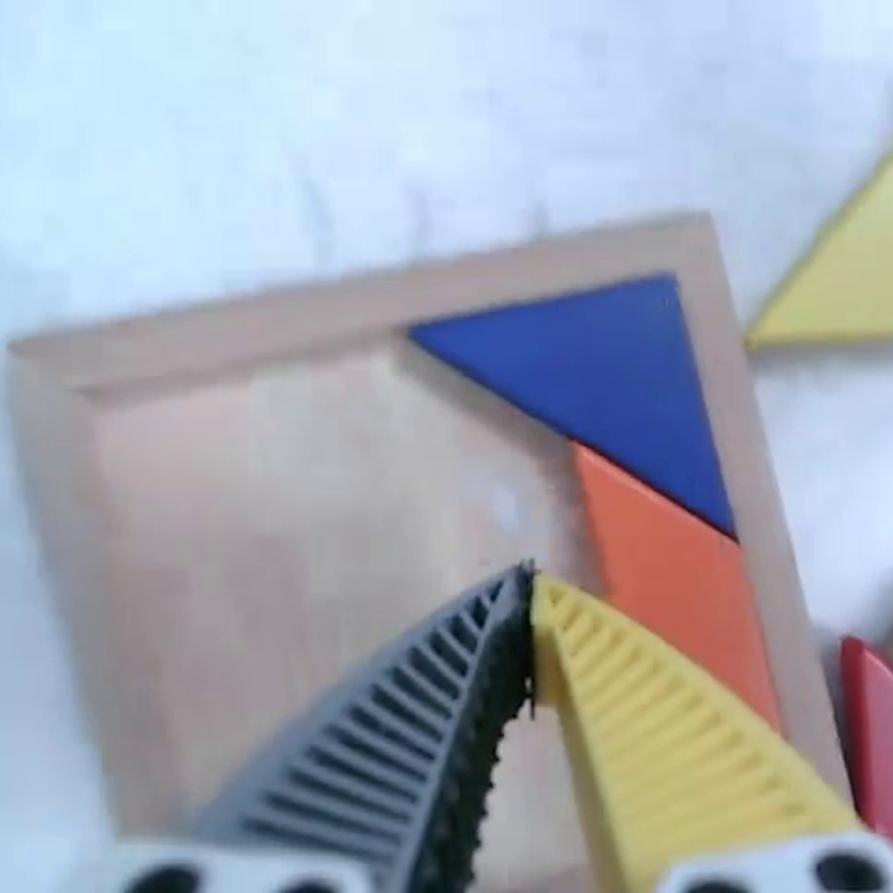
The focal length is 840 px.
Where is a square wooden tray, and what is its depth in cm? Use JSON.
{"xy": [358, 307], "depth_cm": 13.3}
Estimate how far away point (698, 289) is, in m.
0.138
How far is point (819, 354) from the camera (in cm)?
14.9
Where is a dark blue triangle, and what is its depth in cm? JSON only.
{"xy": [579, 374], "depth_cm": 13.5}
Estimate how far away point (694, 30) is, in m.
0.144
